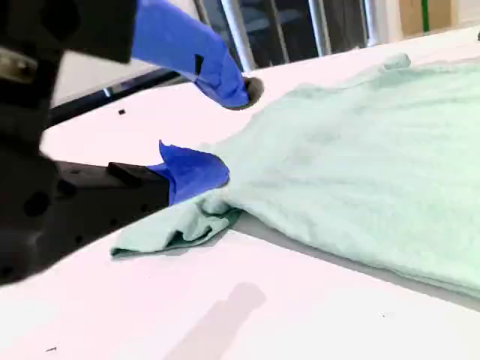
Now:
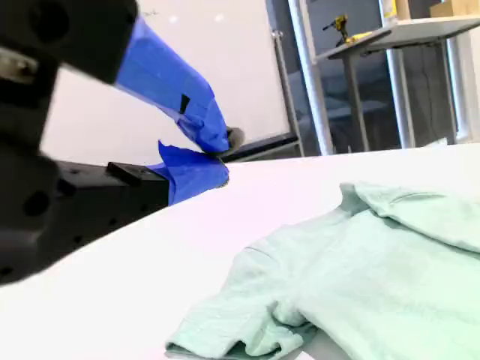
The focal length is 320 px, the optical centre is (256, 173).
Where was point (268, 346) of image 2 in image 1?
[202, 230]
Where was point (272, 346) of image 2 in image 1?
[205, 229]
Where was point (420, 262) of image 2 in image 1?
[318, 150]
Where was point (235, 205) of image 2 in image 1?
[160, 133]
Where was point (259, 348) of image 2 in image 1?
[194, 234]
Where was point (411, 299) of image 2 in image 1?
[308, 176]
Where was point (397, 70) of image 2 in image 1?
out of view
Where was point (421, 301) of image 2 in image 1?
[315, 176]
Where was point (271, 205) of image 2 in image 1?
[196, 128]
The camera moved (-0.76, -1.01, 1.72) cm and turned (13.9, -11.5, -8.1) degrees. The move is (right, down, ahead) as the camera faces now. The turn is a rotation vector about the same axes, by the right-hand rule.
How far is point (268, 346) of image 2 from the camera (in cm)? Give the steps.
In image 1: (202, 230)
Lens distortion: too large to triangulate
Depth: about 13.0 cm
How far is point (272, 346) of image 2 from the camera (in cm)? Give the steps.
In image 1: (205, 229)
Lens distortion: too large to triangulate
Depth: about 12.9 cm
